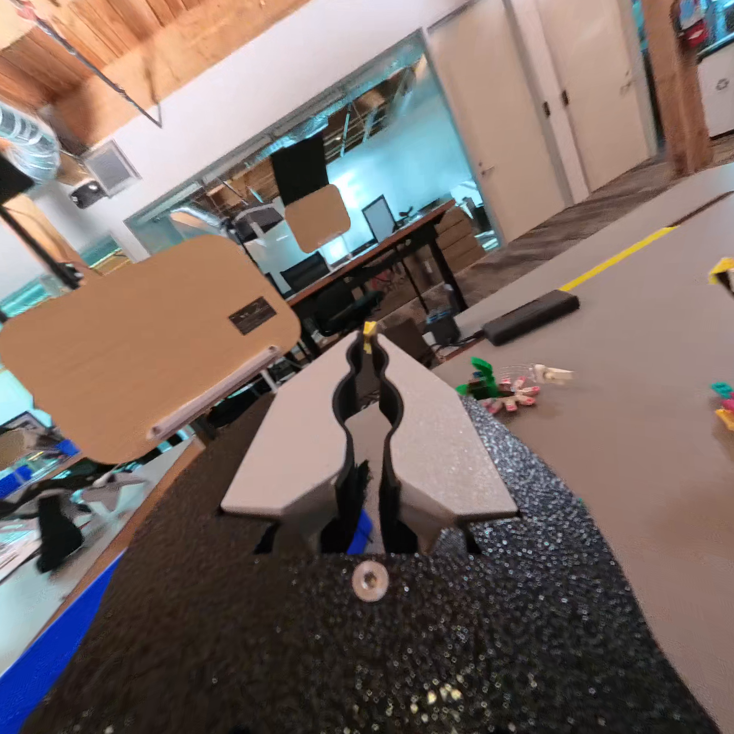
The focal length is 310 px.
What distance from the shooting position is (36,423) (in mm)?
2000

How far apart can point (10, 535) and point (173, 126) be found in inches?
154.73

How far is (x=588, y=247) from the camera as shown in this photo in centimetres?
62.4

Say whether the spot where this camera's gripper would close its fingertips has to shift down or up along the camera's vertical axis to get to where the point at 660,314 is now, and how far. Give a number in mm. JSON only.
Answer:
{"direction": "up", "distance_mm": 45}

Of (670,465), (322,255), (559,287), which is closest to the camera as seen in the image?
(670,465)

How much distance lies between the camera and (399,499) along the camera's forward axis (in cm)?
7.2

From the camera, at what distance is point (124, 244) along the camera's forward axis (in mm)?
3391

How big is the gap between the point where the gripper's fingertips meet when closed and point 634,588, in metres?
0.20

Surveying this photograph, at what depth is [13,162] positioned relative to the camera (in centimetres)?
230.1

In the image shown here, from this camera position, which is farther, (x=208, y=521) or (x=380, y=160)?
(x=380, y=160)

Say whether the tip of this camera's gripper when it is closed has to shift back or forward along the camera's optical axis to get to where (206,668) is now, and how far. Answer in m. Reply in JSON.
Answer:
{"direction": "back", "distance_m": 0.111}

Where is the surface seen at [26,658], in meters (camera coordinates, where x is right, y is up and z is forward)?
(-0.260, -0.223, 0.236)

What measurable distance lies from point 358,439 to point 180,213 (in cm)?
498.5

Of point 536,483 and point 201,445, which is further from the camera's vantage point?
point 201,445

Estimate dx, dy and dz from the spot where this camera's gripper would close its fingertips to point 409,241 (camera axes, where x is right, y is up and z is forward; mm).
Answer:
(236, 687, 1569)

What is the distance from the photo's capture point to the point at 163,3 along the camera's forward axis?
2.66 metres

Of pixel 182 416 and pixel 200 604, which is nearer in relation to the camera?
pixel 200 604

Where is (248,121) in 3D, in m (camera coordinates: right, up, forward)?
(-1.235, 2.561, 3.215)

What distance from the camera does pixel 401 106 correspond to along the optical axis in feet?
11.33

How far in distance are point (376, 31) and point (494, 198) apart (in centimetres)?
210.4

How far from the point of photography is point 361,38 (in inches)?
123.51

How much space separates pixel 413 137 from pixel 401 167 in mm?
334

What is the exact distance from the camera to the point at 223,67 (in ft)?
10.00

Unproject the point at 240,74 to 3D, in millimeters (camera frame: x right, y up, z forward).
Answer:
(-1270, 2932, 3085)

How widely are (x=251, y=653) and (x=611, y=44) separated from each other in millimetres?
5747

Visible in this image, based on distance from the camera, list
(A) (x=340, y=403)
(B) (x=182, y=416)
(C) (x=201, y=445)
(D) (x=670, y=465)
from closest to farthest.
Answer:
(A) (x=340, y=403) < (D) (x=670, y=465) < (B) (x=182, y=416) < (C) (x=201, y=445)

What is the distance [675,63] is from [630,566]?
394.9 centimetres
